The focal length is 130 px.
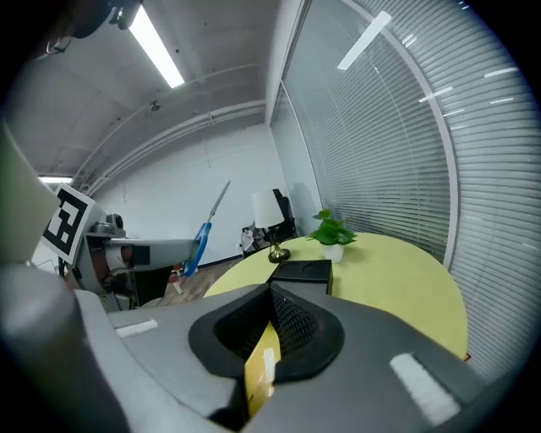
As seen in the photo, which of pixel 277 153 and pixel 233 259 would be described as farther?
pixel 233 259

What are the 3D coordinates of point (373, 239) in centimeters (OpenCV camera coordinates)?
(54.3, 11.3, 57.0)

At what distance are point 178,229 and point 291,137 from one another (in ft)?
8.950

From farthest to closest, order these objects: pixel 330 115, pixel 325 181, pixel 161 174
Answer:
pixel 161 174, pixel 325 181, pixel 330 115

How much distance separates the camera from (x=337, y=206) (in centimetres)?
102.4

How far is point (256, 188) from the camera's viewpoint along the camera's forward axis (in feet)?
8.133

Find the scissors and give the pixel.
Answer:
(202,237)

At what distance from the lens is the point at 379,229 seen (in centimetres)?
64.5

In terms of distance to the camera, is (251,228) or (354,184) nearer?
(354,184)

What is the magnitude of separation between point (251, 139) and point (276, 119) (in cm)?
82.1

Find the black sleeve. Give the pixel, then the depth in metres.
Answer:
(300,271), 0.415 metres

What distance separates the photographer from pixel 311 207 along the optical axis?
1561 mm

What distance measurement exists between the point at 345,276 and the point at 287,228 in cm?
194.5

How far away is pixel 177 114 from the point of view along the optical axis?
1.882 m

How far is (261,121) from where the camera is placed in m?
2.328

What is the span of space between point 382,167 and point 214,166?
8.588ft

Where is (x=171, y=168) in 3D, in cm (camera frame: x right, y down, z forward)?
(-211.8, -105.7, 221.5)

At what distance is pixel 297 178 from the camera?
1713 millimetres

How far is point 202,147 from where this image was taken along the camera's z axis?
2.252 metres
